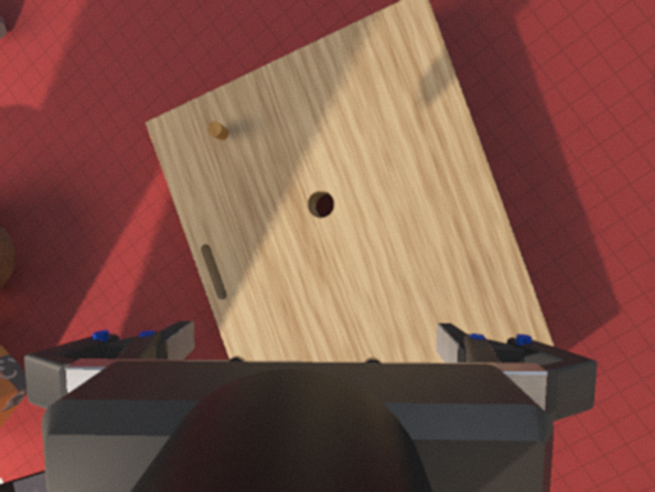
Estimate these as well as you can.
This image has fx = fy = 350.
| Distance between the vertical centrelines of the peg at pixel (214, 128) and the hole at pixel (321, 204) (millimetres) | 71 mm |
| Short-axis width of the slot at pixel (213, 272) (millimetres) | 6 mm |
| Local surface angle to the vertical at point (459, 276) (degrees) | 90° |
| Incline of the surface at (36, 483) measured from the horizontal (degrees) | 90° |
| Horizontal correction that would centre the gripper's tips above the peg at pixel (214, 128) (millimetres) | 117 mm |
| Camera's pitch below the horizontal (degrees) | 80° |
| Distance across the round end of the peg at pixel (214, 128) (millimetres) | 8 mm |
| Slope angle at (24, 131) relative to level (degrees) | 0° |
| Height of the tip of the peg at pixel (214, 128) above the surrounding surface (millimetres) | 10 mm |
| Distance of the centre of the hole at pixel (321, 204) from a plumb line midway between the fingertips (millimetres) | 56 mm |
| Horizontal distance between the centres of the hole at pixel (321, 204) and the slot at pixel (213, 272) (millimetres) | 76 mm |
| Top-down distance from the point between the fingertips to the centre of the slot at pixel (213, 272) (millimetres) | 75 mm |
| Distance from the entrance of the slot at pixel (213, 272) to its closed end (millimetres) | 11 mm |
